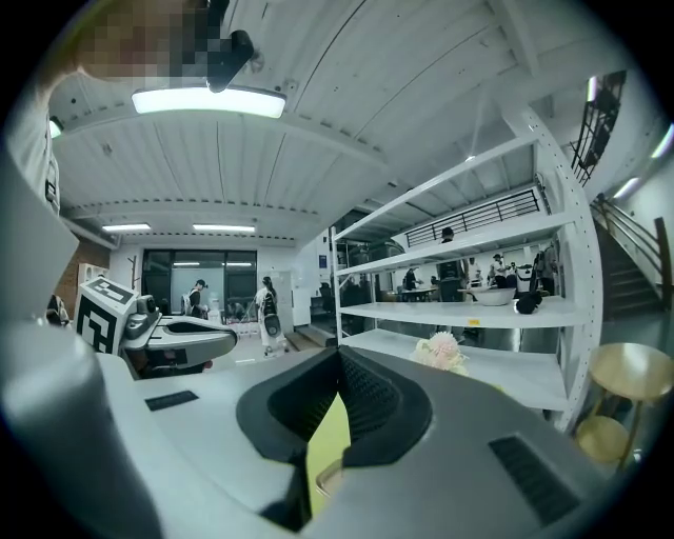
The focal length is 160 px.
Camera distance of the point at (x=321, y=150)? 1678 millimeters
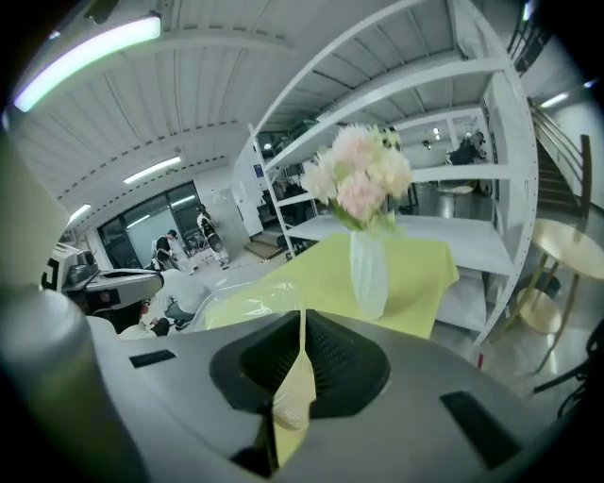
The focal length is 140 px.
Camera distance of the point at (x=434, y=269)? 342 millimeters
